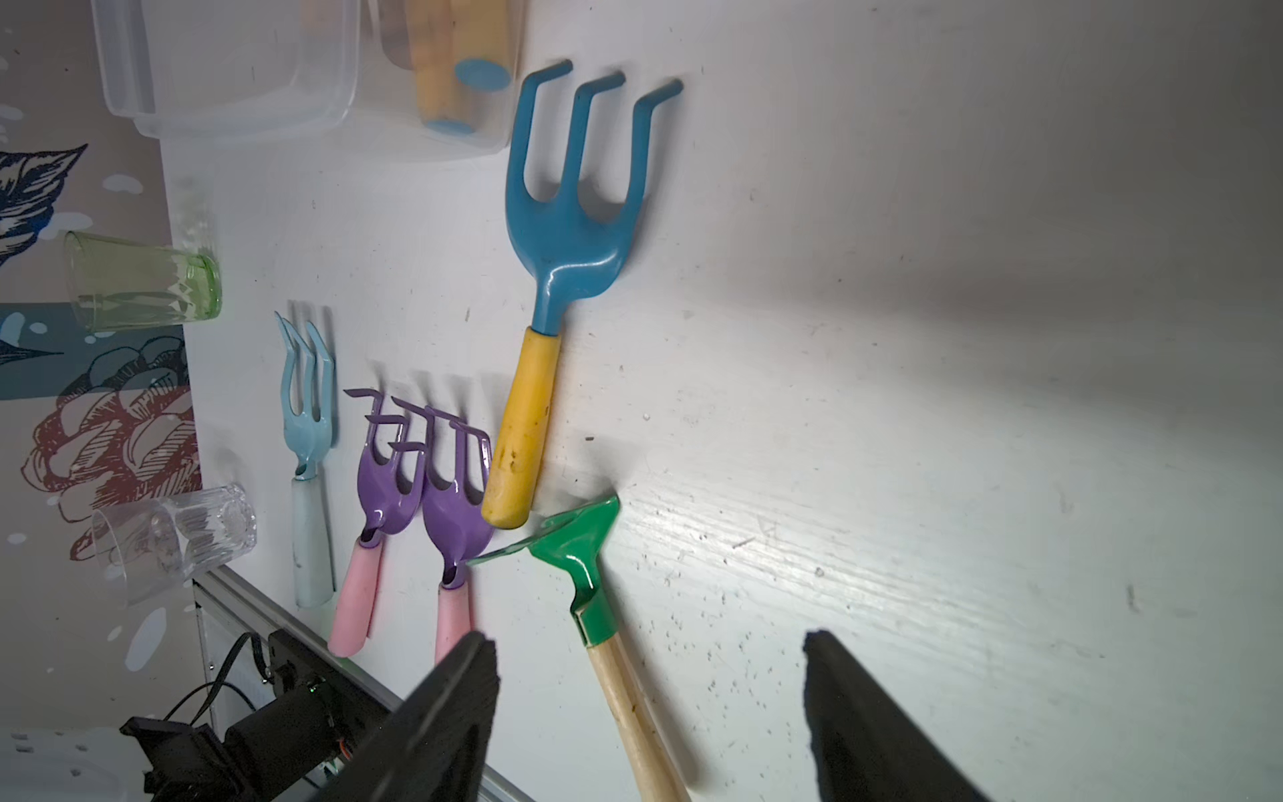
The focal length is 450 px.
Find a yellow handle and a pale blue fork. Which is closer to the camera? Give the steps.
Yellow handle: at (518, 455), depth ≈ 22.6 cm
Pale blue fork: at (309, 424), depth ≈ 34.8 cm
Depths: 22.6 < 34.8
Answer: yellow handle
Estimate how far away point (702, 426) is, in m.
0.199
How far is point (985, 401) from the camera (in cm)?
15.0
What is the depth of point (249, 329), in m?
0.393
